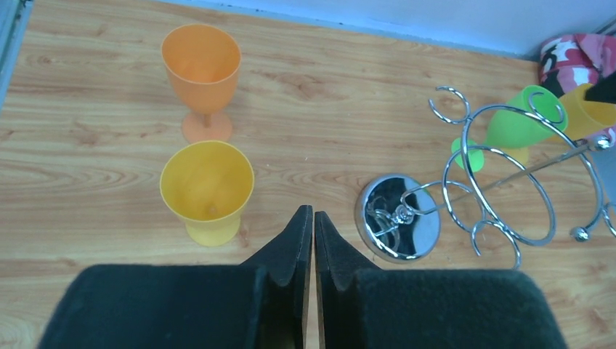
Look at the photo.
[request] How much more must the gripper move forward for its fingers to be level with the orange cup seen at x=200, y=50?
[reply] about 11.0 in
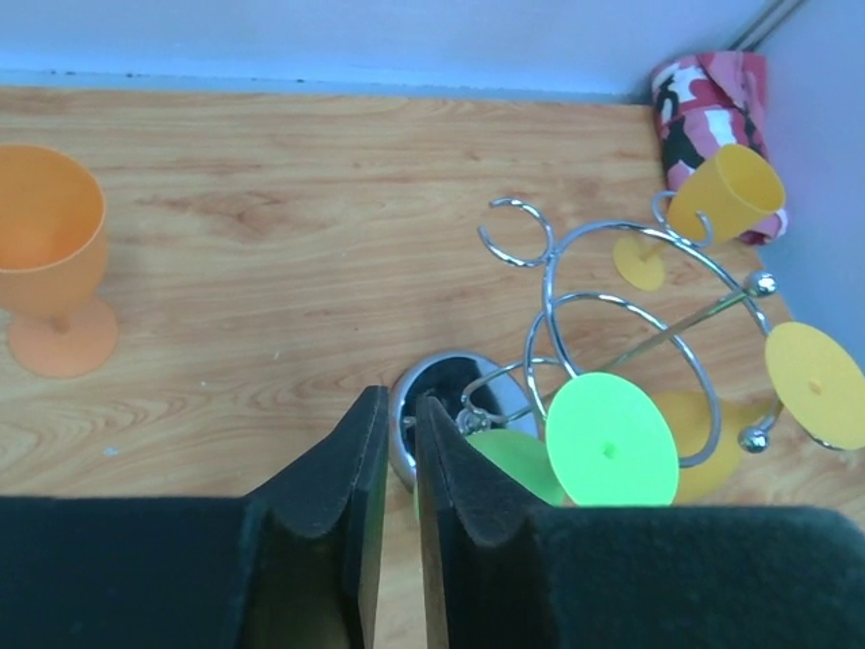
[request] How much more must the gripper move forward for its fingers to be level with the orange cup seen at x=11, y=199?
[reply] about 7.7 in
